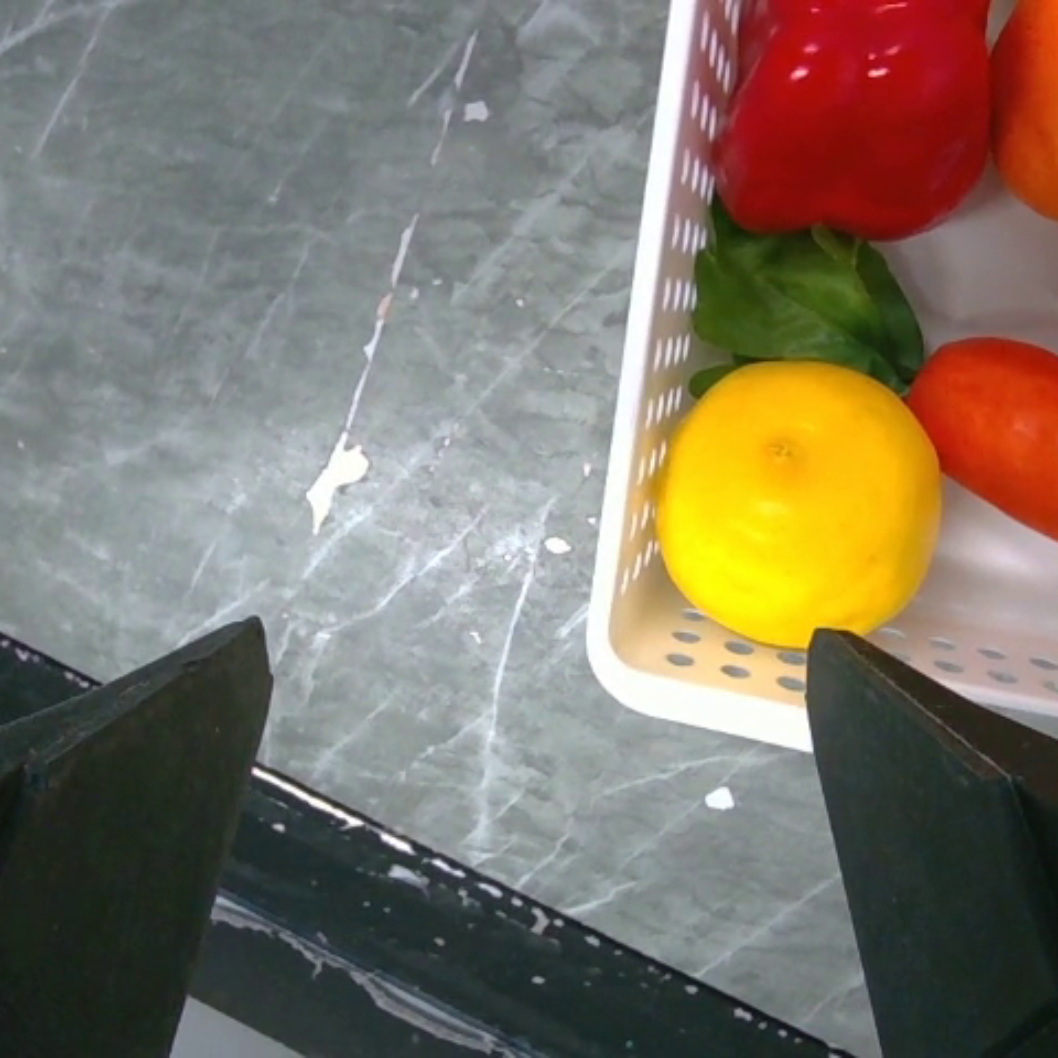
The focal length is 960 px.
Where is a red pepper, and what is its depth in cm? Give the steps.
Pixel: (858, 115)
Edge pixels: (728, 120), (988, 120)
Apparent span = 988 − 728 = 260 px
True span ≈ 5.8 cm
Depth = focal length × true span ÷ apparent span = 960 × 5.8 ÷ 260 = 21.4 cm
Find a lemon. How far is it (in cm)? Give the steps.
Pixel: (801, 463)
Edge pixels: (800, 362), (800, 646)
Apparent span = 646 − 362 = 284 px
True span ≈ 7.2 cm
Depth = focal length × true span ÷ apparent span = 960 × 7.2 ÷ 284 = 24.3 cm
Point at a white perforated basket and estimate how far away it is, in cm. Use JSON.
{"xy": [1034, 629], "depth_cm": 29.7}
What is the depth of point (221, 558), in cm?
35.9
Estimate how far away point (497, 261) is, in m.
0.311
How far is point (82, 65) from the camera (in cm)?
32.6
